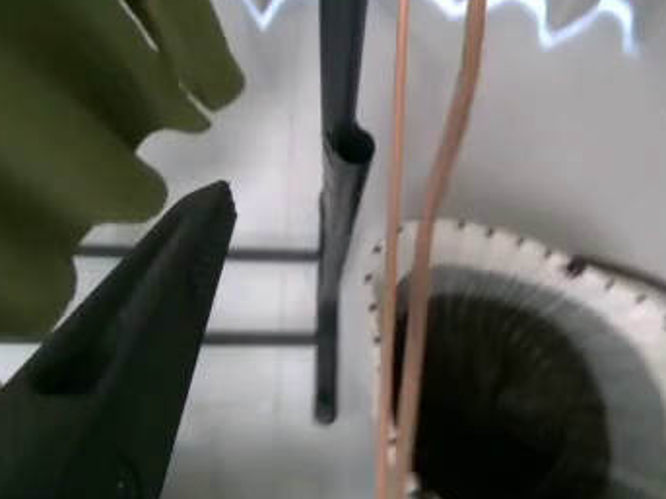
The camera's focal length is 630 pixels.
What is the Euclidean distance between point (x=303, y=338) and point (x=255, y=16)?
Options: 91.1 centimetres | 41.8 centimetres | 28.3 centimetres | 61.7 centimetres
61.7 centimetres
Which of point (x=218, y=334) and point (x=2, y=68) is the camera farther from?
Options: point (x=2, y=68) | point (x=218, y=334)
point (x=218, y=334)
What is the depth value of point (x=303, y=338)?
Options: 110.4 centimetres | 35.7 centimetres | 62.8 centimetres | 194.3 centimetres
110.4 centimetres
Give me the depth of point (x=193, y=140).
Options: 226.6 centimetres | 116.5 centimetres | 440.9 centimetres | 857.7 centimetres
116.5 centimetres
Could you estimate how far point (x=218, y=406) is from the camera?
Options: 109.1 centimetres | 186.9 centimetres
109.1 centimetres
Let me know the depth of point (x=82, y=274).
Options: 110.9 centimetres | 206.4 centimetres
110.9 centimetres
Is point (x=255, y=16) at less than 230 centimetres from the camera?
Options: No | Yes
Yes
